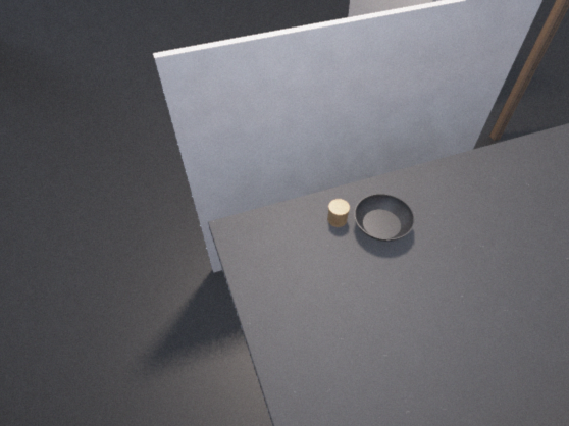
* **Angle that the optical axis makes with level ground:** 50°
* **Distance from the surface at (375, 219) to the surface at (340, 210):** 100 mm
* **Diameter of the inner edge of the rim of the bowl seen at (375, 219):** 137 mm
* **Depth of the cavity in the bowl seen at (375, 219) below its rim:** 31 mm
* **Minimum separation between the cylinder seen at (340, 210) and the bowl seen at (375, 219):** 13 mm
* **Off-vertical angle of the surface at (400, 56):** 0°
